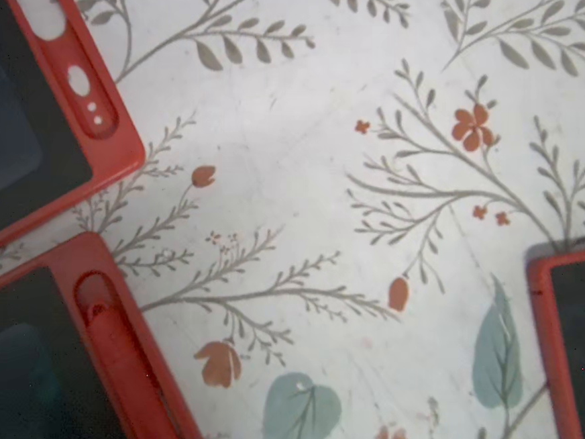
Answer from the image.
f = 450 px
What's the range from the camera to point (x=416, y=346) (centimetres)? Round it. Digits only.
13

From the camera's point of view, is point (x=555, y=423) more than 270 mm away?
No

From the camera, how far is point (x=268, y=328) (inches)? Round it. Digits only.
5

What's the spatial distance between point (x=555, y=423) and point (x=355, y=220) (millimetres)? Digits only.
73

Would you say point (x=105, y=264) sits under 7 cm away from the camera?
No

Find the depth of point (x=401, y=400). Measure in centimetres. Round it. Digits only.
13

